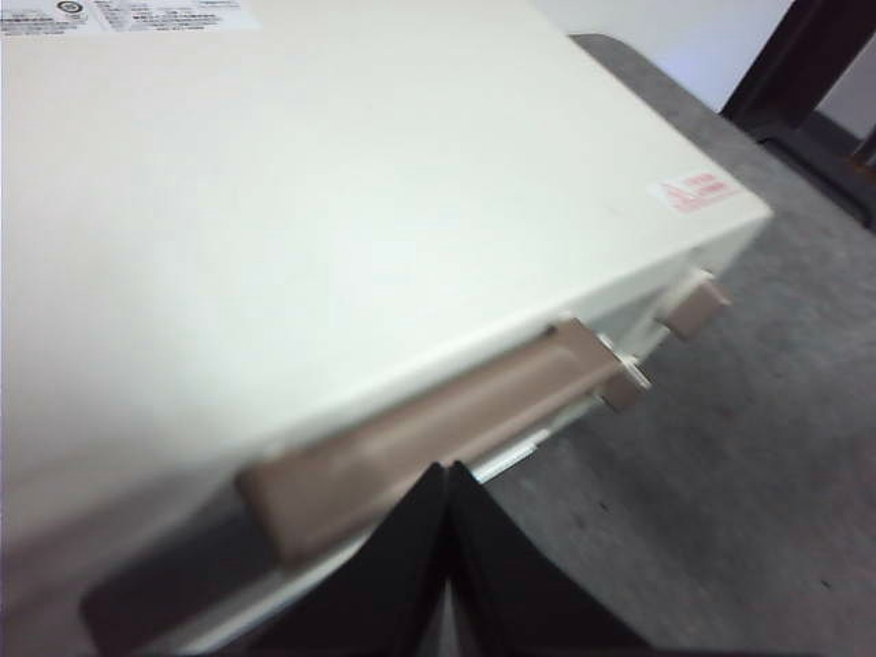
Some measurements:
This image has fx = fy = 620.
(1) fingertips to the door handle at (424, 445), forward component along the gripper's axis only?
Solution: 5 centimeters
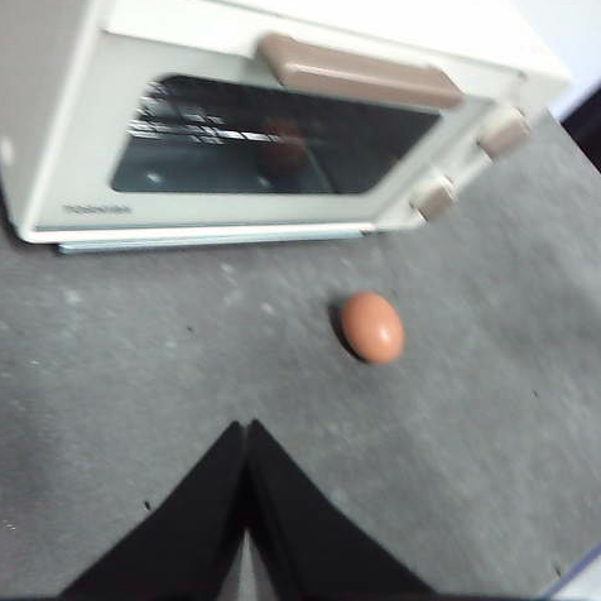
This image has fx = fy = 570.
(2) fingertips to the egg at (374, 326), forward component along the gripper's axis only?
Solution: 30 centimeters
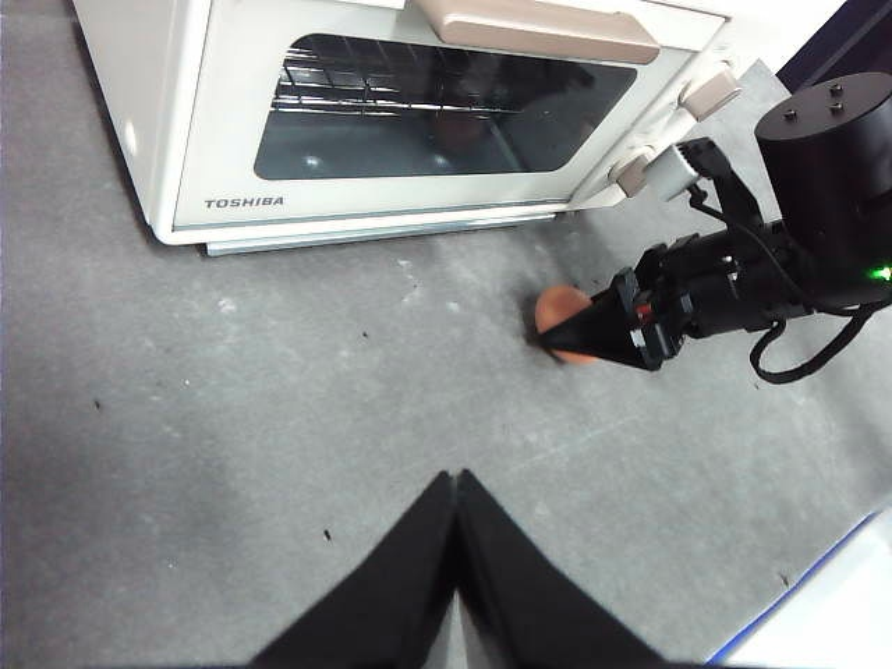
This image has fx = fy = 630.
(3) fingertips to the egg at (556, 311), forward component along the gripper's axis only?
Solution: 31 centimeters
